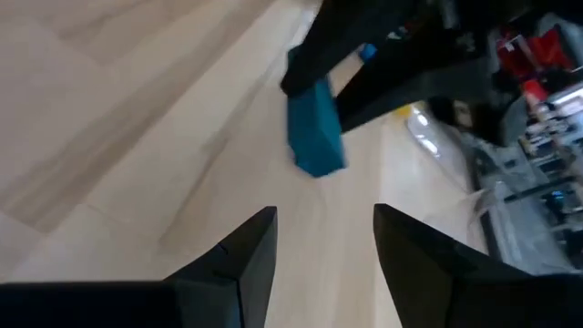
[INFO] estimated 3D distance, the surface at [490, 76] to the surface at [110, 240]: 0.206m
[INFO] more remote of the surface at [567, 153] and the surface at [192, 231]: The surface at [567, 153]
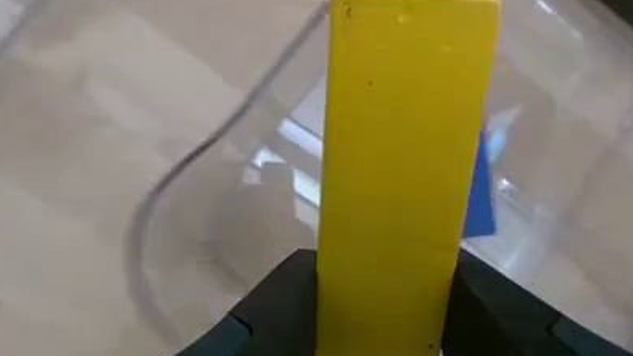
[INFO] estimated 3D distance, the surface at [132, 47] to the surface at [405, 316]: 0.206m
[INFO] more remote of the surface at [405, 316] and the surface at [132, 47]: The surface at [132, 47]
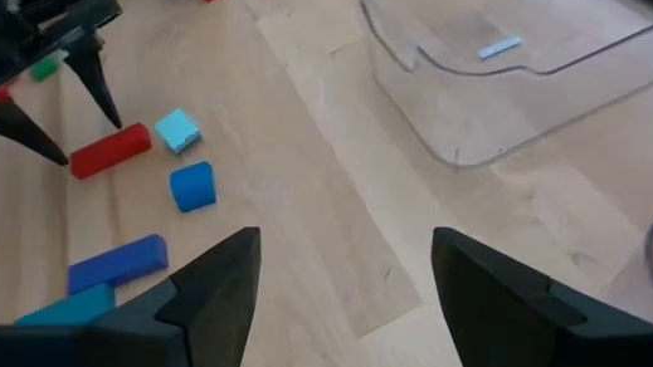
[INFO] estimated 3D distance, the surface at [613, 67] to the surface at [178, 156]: 0.372m
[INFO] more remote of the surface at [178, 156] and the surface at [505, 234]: The surface at [178, 156]
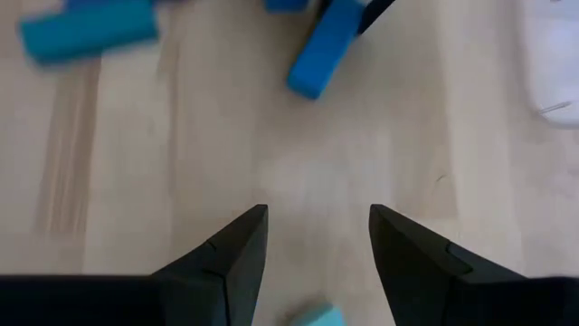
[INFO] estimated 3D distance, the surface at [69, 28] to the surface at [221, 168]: 0.120m
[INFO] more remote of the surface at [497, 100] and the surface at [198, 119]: The surface at [497, 100]
